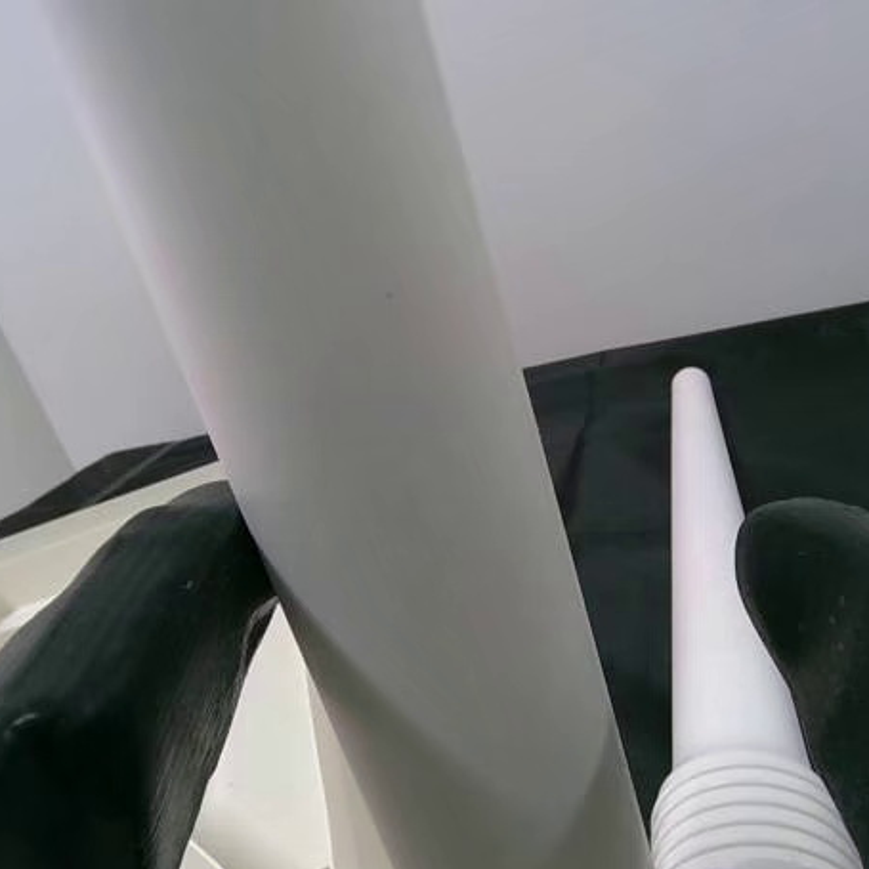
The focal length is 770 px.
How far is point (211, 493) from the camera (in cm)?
8.5
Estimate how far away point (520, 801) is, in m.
0.085
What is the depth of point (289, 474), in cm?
7.5
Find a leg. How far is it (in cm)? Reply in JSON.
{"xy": [369, 382], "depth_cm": 7.0}
